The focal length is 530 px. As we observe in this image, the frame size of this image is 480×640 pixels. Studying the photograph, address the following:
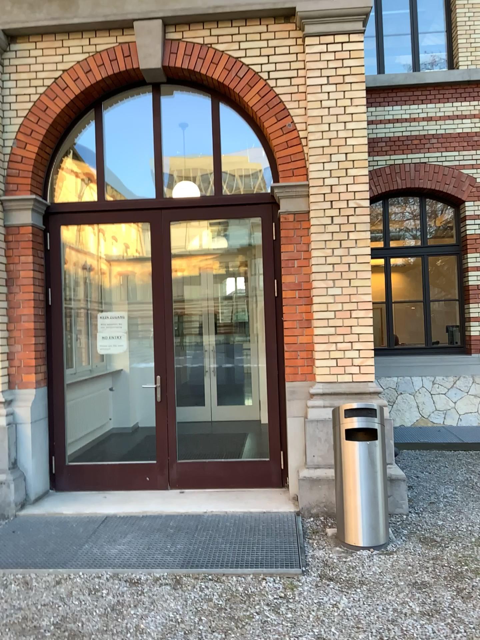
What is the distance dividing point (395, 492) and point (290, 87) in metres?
3.75

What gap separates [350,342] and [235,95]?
99.5 inches

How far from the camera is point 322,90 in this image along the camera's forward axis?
15.6 feet

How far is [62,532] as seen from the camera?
412 cm

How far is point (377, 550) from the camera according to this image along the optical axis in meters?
3.76

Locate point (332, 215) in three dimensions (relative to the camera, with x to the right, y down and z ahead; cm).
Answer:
(83, -87, 472)

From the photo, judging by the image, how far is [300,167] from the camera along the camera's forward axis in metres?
4.84

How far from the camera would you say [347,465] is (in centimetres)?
384

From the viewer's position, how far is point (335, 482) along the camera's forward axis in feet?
14.8

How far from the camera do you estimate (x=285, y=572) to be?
11.3ft

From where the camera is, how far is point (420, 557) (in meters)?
3.63

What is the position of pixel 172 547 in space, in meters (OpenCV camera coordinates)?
(-0.48, 1.68, 3.83)

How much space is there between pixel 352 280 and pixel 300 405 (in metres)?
1.20

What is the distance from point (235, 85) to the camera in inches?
194

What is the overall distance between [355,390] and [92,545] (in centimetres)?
241

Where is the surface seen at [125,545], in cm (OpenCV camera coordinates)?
(-83, 169, 388)

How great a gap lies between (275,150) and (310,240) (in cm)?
94
